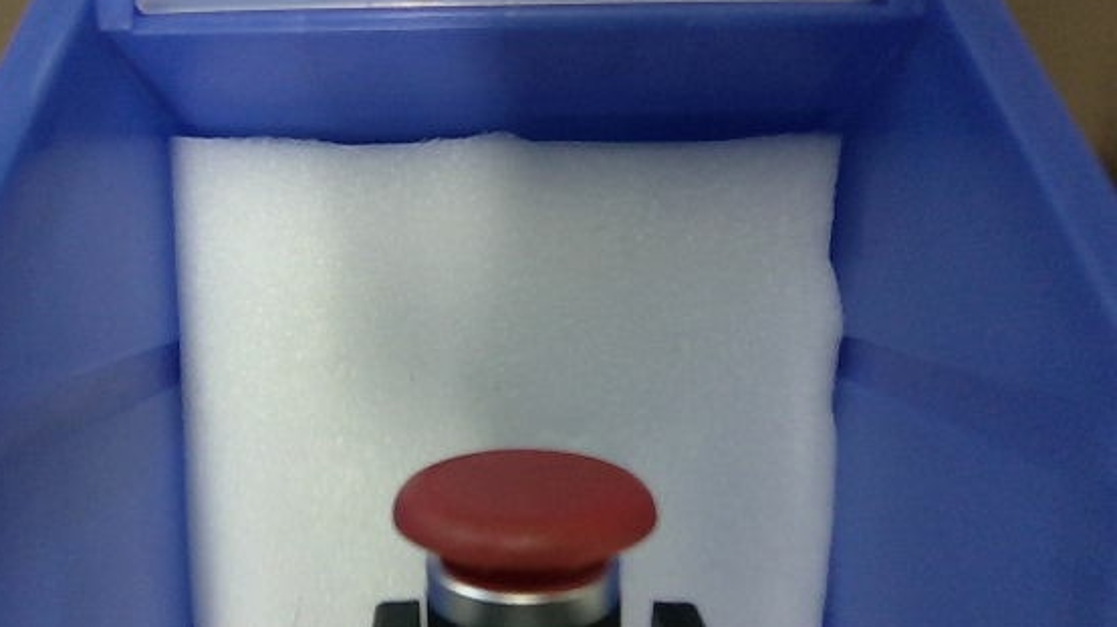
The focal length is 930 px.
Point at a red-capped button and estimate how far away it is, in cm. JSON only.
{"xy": [515, 519], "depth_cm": 13.8}
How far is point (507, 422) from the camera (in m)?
0.246
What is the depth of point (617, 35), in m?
0.202
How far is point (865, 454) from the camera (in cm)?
22.8
